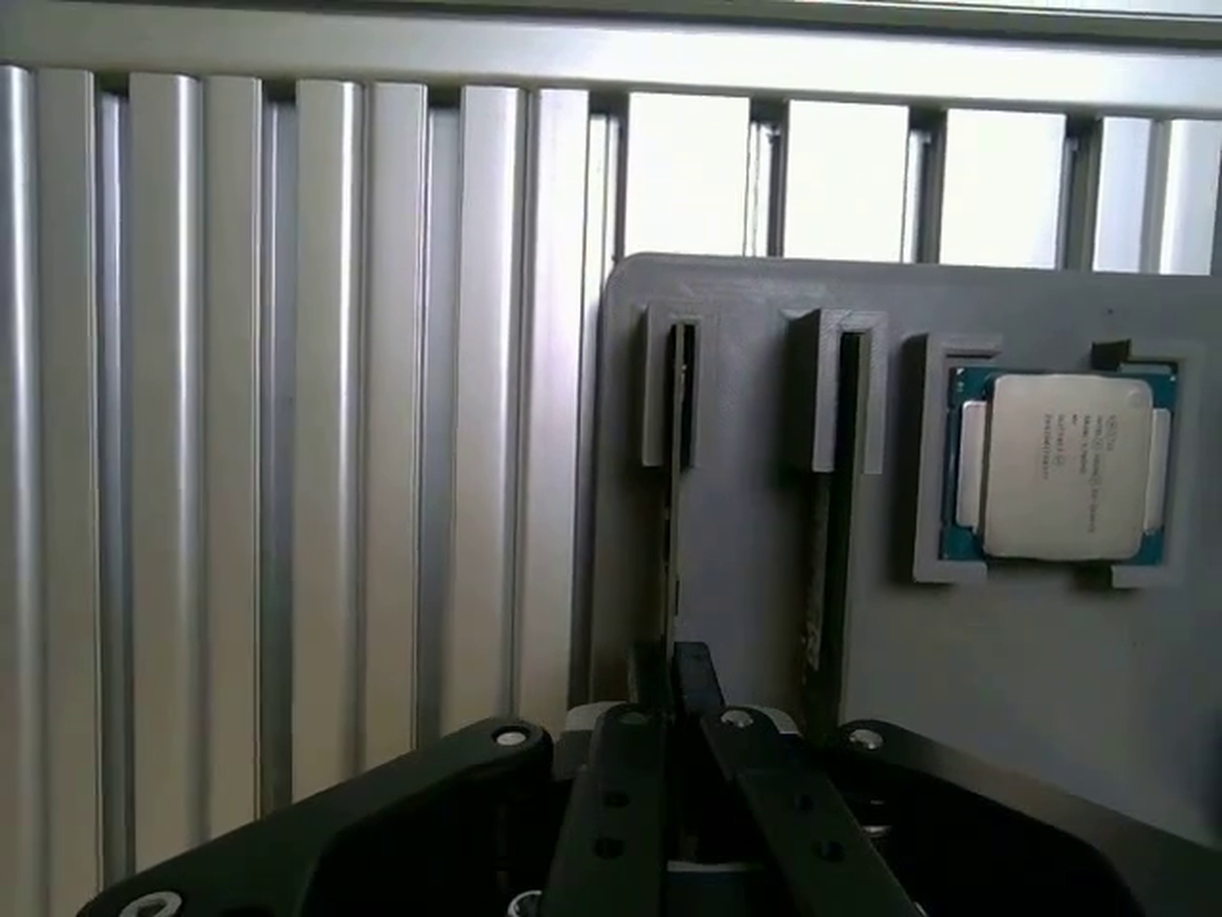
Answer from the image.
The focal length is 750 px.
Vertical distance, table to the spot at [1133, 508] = 2.1 cm
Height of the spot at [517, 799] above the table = 9.1 cm
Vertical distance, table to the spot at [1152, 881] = 12.0 cm
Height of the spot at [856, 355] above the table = 3.3 cm
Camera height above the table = 18.9 cm
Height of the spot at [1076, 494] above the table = 2.1 cm
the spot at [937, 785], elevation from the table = 9.9 cm
